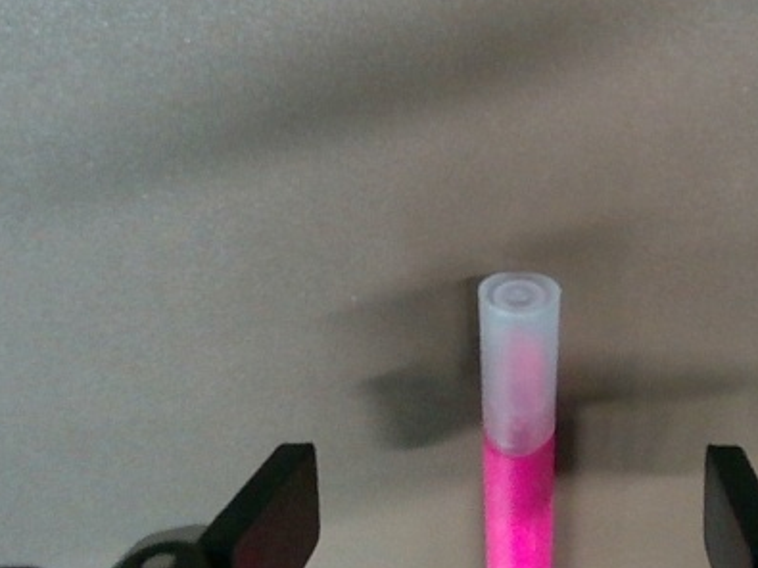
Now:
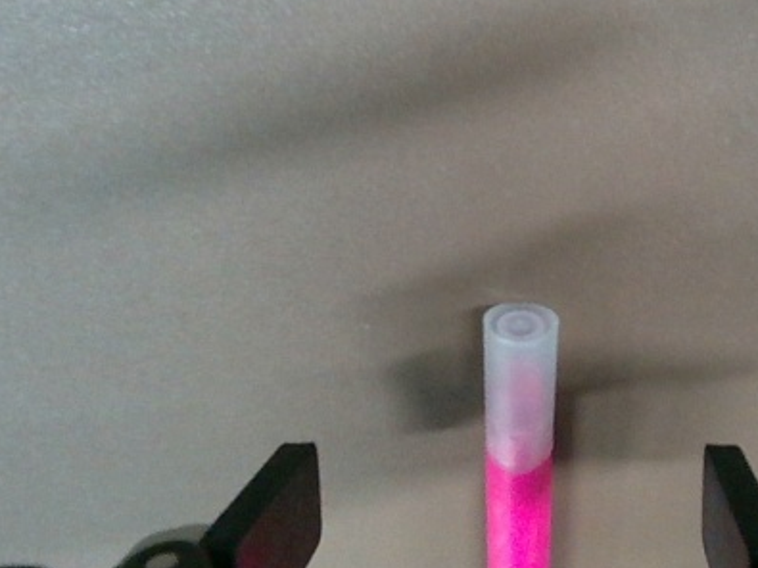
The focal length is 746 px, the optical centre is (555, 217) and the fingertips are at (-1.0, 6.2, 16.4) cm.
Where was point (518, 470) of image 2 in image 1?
[518, 451]
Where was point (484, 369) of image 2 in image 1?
[481, 349]
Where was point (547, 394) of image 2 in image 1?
[548, 371]
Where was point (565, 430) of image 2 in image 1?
[567, 440]
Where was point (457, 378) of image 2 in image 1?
[454, 385]
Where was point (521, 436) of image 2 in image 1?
[520, 416]
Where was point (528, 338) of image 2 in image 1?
[527, 310]
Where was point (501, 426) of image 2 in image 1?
[499, 406]
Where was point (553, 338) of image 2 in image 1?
[554, 310]
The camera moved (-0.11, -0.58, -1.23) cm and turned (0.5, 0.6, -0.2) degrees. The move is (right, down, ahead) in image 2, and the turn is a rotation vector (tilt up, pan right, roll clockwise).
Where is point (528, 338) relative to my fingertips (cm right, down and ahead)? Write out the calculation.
In image 1: (527, 310)
Lens distortion: small
Corrected for the turn = (527, 310) rotated by (-0.5, -0.6, 0.2) degrees = (519, 317)
Shift in y = 317 − 338 = -21 px
Pixels from centre = 317 − 217 = 100 px
Depth = (focal length × move down − pixels from centre × move ahead) / shift = (746 × (-0.58) − 100 × (-1.23)) / (-21) = (-432.68 − (-123)) / (-21) = -309.68 / (-21) = 14.7 cm
Right of the camera = (x − centre x) × depth / focal length = (528 − 555) × 14.7 / 746 = -0.5 cm
Down from the camera = (y − centre y) × depth / focal length = (338 − 217) × 14.7 / 746 = 2.4 cm
From the fingertips = (right, down, depth) − fingertips = (-0.5, 2.4, 14.7) − (-1.0, 6.2, 16.4) = (0.5, -3.8, -1.7) cm
Would closing now pinch that exact spot? no
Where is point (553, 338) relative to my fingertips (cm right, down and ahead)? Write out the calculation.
In image 1: (554, 310)
Lens distortion: small
Corrected for the turn = (554, 310) rotated by (-0.5, -0.6, 0.2) degrees = (546, 317)
Shift in y = 317 − 338 = -21 px
Pixels from centre = 317 − 217 = 100 px
Depth = (focal length × move down − pixels from centre × move ahead) / shift = (746 × (-0.58) − 100 × (-1.23)) / (-21) = (-432.68 − (-123)) / (-21) = -309.68 / (-21) = 14.7 cm
Right of the camera = (x − centre x) × depth / focal length = (553 − 555) × 14.7 / 746 = 0.0 cm
Down from the camera = (y − centre y) × depth / focal length = (338 − 217) × 14.7 / 746 = 2.4 cm
From the fingertips = (right, down, depth) − fingertips = (0.0, 2.4, 14.7) − (-1.0, 6.2, 16.4) = (1.0, -3.8, -1.7) cm
Would closing now pinch that exact spot? no
